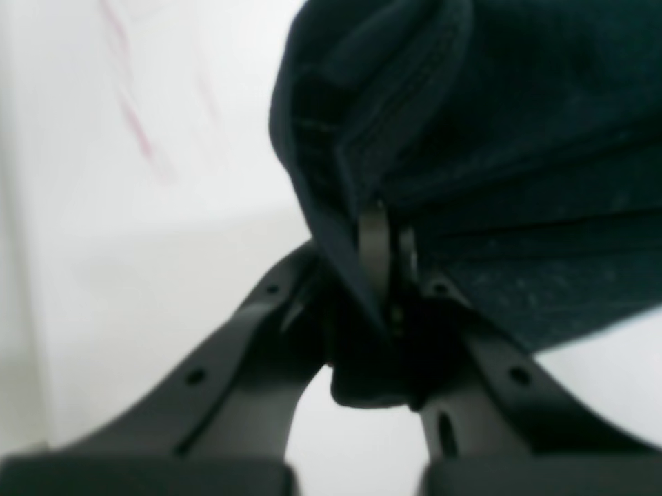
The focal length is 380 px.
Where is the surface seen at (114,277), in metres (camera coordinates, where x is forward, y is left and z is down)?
(0.367, 0.201, 0.028)

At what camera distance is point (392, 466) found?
9.91 inches

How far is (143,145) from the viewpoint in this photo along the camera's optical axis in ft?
1.207

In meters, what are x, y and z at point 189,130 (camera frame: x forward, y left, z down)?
(0.347, 0.125, -0.105)

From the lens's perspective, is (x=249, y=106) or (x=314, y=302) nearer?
(x=314, y=302)

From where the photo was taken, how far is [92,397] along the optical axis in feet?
1.185

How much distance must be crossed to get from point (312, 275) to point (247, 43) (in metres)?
0.302

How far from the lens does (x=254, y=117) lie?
321 mm

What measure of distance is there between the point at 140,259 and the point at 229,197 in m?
0.108

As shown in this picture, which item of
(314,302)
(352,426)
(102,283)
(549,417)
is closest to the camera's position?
(549,417)

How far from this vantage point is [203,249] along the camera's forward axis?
1.076ft

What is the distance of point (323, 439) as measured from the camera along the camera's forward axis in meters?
0.270

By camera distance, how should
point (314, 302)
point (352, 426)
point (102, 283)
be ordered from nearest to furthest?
point (314, 302), point (352, 426), point (102, 283)

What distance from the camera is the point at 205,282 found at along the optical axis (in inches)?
12.74

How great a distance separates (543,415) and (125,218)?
391 mm

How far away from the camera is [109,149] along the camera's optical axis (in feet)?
1.274

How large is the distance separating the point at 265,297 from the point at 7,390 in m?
0.485

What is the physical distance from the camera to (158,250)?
348 mm

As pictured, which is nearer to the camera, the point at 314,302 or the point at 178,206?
the point at 314,302

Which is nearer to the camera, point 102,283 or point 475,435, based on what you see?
point 475,435

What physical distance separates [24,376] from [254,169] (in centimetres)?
34.0

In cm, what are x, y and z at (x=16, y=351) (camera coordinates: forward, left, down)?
(42.3, 33.4, 11.1)

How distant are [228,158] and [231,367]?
287mm
